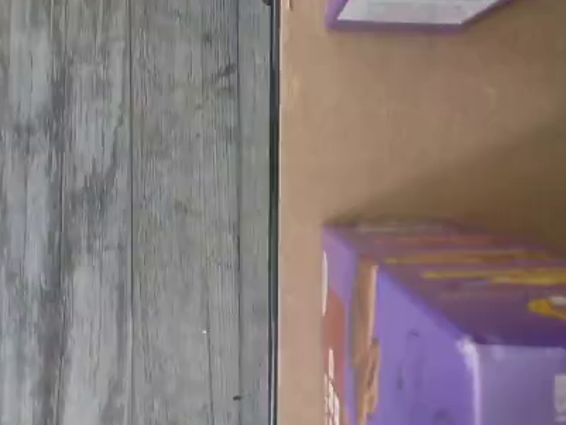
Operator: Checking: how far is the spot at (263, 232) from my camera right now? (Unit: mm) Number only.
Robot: 378
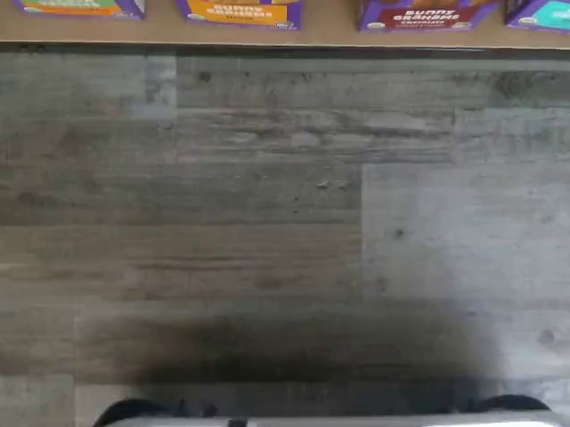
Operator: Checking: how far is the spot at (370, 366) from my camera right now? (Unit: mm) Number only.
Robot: 737
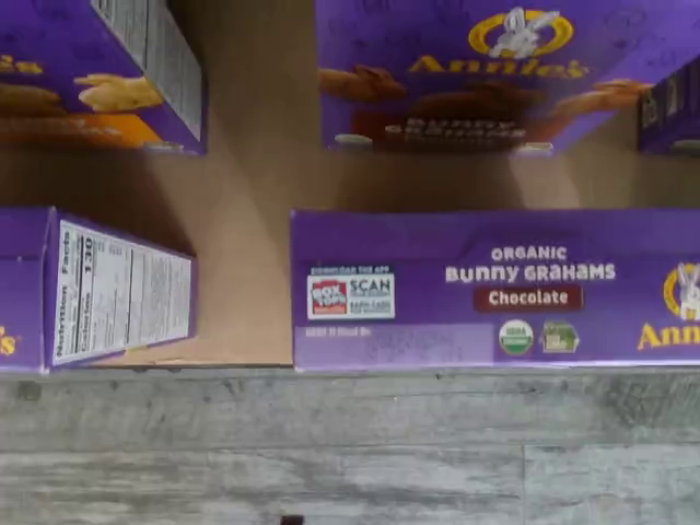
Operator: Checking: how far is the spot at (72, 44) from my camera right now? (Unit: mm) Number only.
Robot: 231
